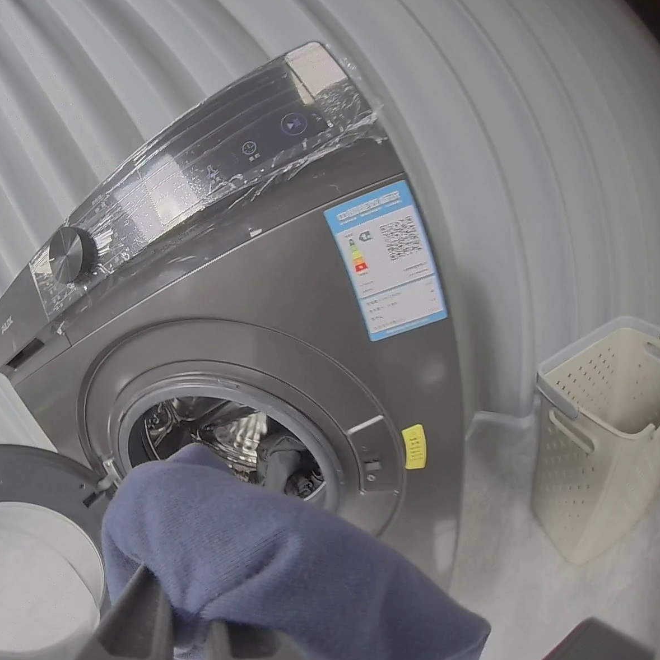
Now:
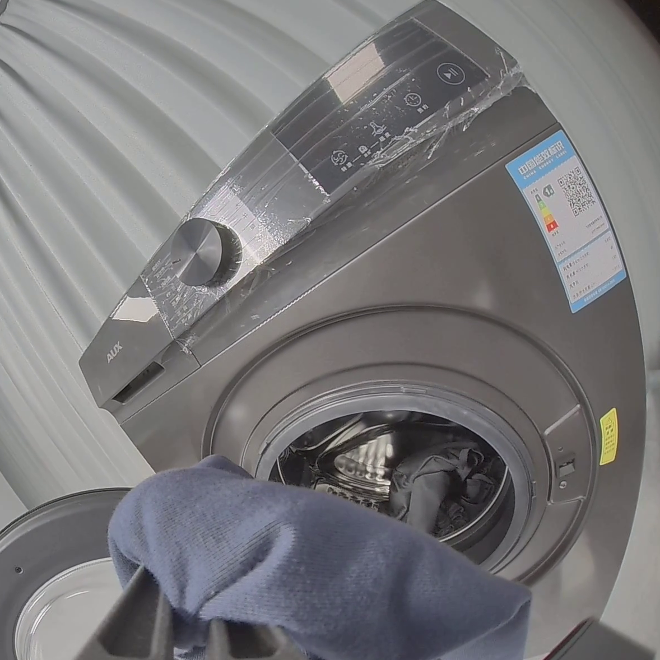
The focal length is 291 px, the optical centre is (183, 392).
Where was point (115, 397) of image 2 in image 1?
[8, 363]
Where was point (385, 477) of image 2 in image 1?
[255, 449]
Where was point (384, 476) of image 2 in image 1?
[254, 448]
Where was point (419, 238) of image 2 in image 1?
[235, 267]
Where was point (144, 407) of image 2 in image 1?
[31, 375]
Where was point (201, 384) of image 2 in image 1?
[72, 360]
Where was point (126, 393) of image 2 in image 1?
[17, 360]
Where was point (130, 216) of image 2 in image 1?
[55, 180]
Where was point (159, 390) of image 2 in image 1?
[42, 361]
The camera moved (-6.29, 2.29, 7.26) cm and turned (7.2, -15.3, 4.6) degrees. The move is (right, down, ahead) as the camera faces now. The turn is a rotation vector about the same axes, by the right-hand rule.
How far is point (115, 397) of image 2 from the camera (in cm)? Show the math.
Same point in image 1: (8, 363)
Lens distortion: too large to triangulate
Estimated depth ≈ 41.2 cm
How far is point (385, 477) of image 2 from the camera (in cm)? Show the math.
Same point in image 1: (255, 449)
Lens distortion: too large to triangulate
Estimated depth ≈ 53.1 cm
